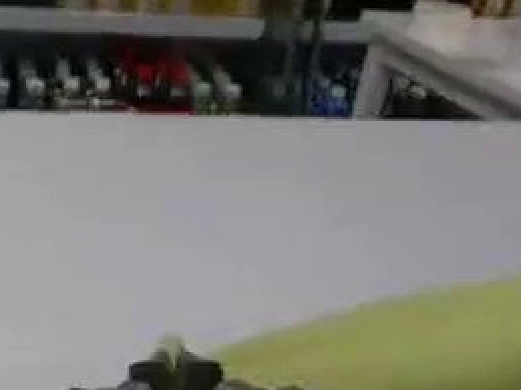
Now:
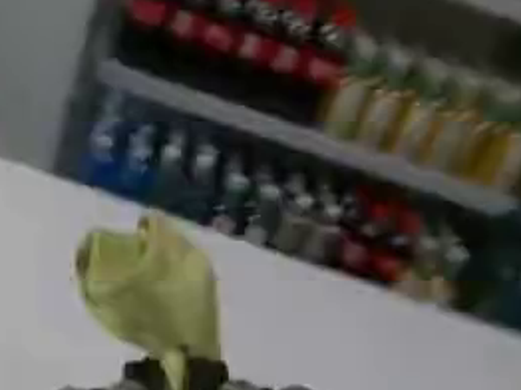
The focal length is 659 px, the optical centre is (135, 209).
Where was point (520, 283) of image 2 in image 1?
[293, 96]
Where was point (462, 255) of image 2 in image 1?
[236, 88]
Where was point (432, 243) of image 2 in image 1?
[206, 86]
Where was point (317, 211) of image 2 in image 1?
[89, 90]
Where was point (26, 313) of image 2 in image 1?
out of view
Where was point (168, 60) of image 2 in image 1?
out of view
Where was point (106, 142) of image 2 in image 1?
out of view
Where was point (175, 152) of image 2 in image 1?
out of view
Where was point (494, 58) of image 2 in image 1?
out of view
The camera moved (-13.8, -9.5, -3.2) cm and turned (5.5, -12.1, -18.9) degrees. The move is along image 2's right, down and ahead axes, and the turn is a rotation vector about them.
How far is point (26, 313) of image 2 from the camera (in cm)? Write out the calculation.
Match in image 1: out of view, so can't triangulate
Depth ≈ 45.8 cm
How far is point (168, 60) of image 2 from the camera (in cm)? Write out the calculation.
Match in image 1: out of view, so can't triangulate
Depth ≈ 133.8 cm
